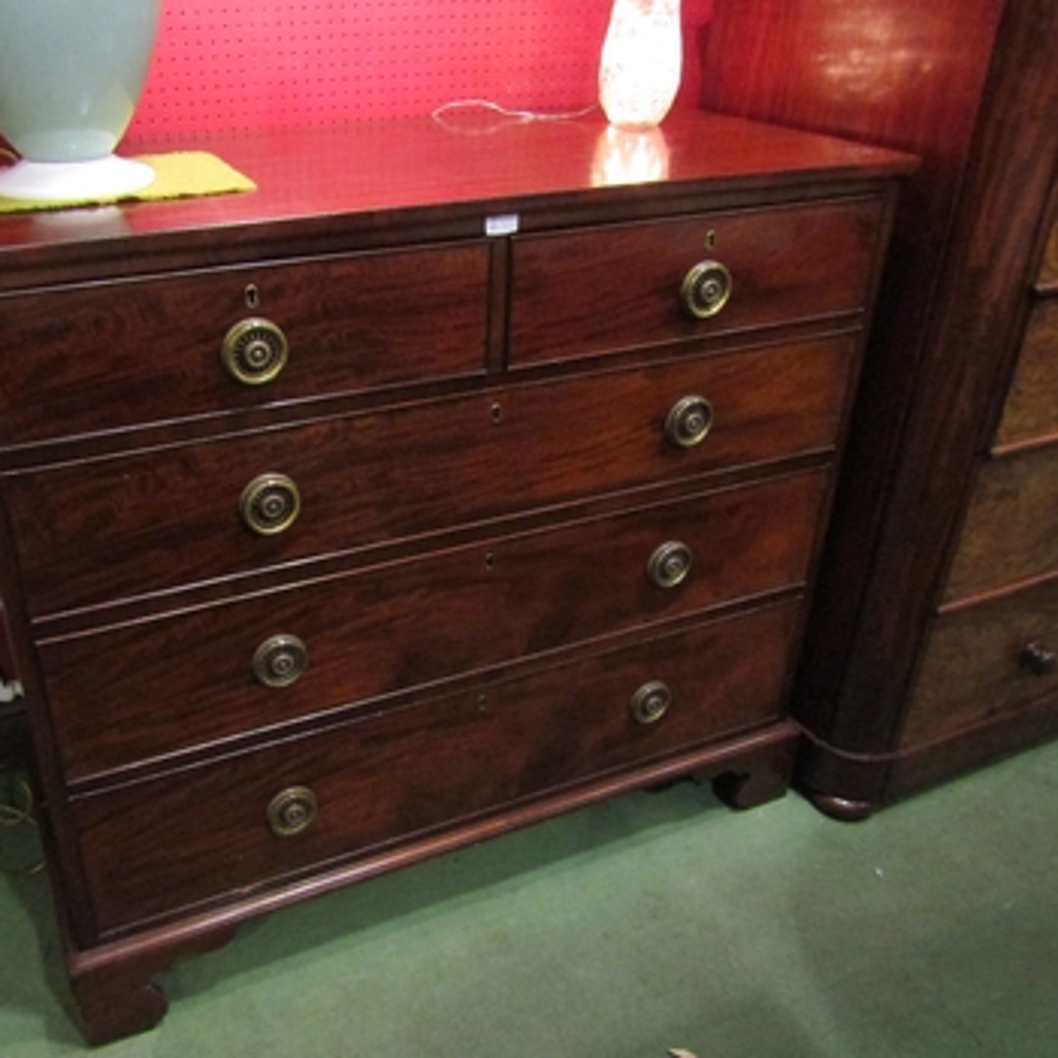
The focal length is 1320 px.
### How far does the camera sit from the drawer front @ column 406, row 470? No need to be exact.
roughly 5 feet

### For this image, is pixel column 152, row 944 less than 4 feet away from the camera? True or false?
false

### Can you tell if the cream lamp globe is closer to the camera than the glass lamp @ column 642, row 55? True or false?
true

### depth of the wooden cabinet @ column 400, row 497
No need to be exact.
roughly 5 feet

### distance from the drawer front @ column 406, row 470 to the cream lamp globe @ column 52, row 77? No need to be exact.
roughly 2 feet

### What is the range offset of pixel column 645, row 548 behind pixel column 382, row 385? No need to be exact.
roughly 1 foot

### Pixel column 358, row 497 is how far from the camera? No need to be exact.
roughly 5 feet

